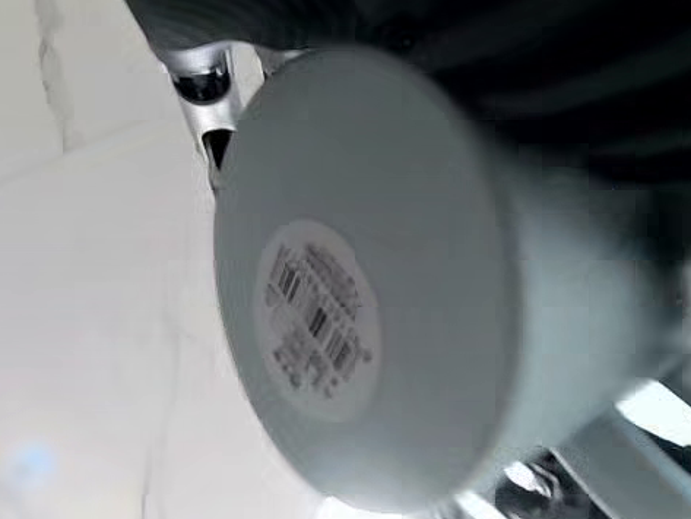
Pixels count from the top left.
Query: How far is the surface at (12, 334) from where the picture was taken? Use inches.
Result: 19.2 inches.
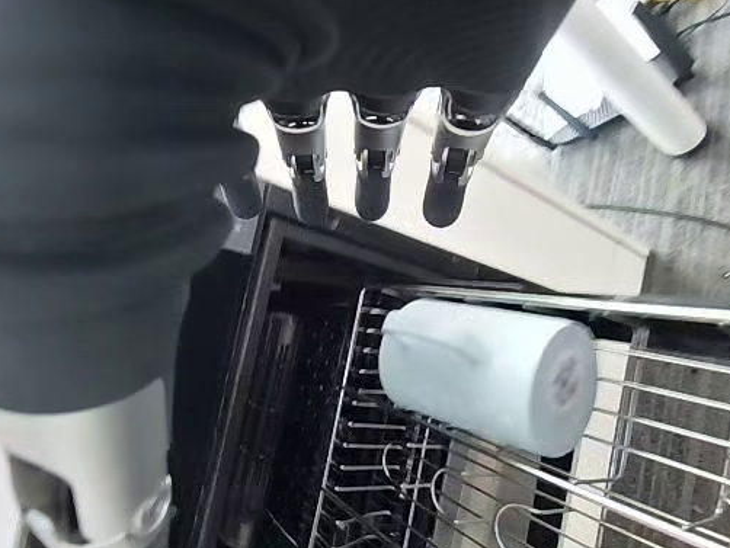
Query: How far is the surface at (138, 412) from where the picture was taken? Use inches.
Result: 2.4 inches.
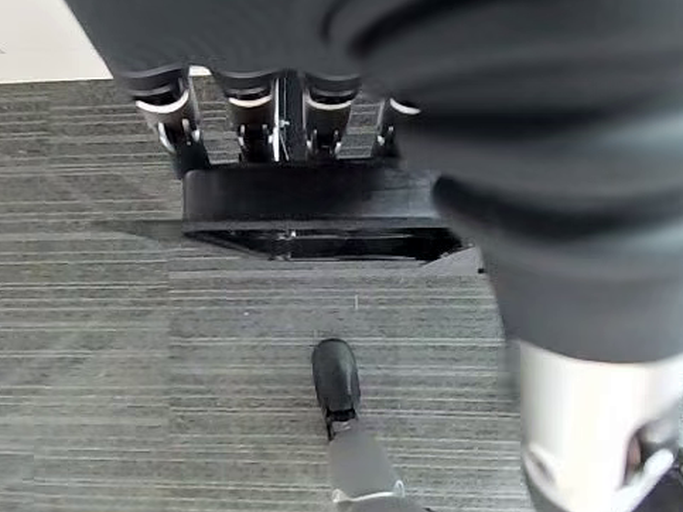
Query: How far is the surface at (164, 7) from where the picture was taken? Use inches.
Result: 2.7 inches.
